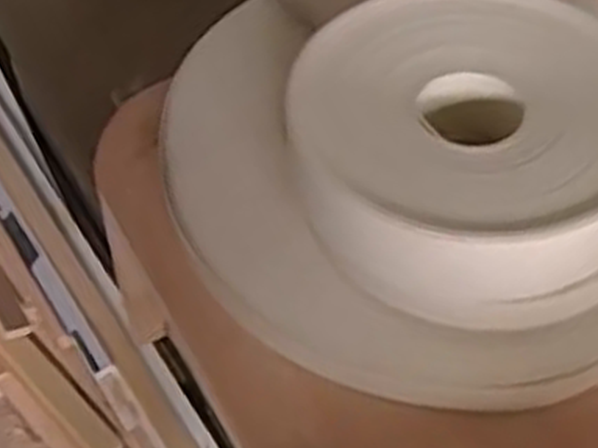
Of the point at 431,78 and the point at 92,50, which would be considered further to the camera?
the point at 92,50

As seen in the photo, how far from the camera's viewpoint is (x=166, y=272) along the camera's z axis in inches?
22.26

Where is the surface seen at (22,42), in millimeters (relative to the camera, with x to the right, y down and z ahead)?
(-248, -162, 937)

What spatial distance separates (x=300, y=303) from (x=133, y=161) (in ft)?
0.432

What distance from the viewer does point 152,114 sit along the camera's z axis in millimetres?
614

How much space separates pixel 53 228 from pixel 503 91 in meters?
1.134

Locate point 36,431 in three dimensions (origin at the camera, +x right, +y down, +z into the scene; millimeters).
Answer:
(-365, 289, 1483)

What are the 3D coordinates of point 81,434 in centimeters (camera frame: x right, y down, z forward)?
(-29.9, 29.0, 147.3)

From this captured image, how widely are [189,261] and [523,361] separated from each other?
0.176 meters

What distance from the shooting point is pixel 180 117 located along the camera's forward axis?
610mm

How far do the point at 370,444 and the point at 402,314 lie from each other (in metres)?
0.064

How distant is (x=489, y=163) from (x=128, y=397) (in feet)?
3.437

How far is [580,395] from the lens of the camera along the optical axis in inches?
20.68

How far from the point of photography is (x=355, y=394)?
0.537 m

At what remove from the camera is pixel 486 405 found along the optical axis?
52.7cm

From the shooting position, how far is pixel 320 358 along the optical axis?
1.772 ft

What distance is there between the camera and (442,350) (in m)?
0.529

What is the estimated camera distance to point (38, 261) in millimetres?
1541

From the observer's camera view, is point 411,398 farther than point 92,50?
No

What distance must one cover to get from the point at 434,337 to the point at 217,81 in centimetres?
19.8
